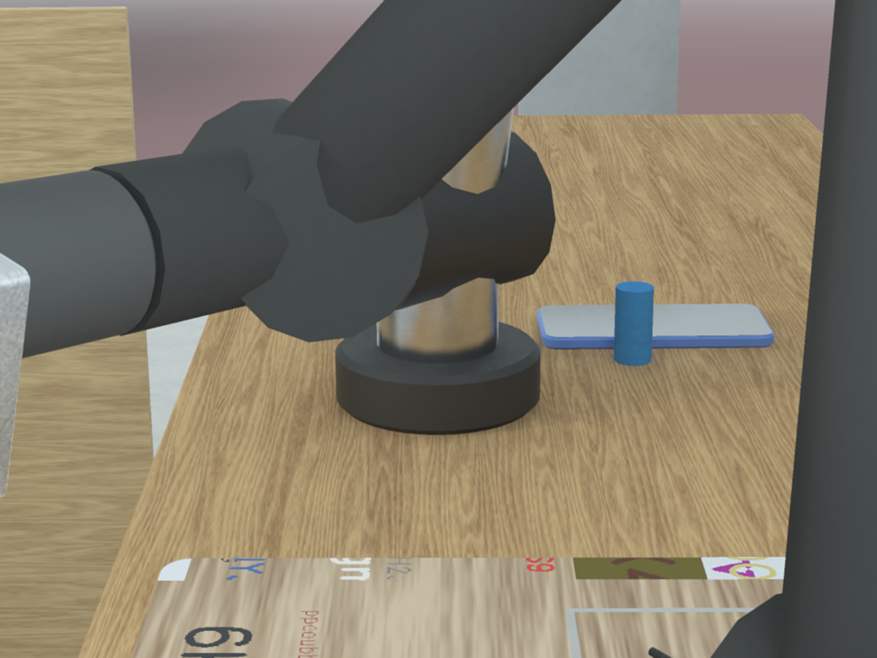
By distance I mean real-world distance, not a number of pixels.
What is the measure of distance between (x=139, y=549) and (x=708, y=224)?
0.71 metres

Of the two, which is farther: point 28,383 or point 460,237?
point 28,383

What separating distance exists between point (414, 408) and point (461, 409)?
0.03 m

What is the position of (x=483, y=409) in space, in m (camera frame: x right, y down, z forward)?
(0.025, 0.045, 0.993)

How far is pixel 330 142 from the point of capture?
484 millimetres

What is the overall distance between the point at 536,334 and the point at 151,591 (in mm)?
421

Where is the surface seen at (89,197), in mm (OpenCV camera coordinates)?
(-88, -33, 448)

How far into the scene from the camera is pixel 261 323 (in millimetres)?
1192

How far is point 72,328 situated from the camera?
1.457 ft

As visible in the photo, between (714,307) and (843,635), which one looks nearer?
(843,635)

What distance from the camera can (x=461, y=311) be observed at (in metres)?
1.00

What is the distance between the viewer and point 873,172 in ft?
1.34

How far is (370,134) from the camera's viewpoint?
18.82 inches

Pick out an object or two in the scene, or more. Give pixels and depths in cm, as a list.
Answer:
- phone (666, 326): 115.5 cm

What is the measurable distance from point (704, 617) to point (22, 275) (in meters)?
0.47

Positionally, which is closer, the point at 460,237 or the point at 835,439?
the point at 835,439

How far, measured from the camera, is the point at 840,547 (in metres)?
0.44

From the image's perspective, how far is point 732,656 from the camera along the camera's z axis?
0.48m
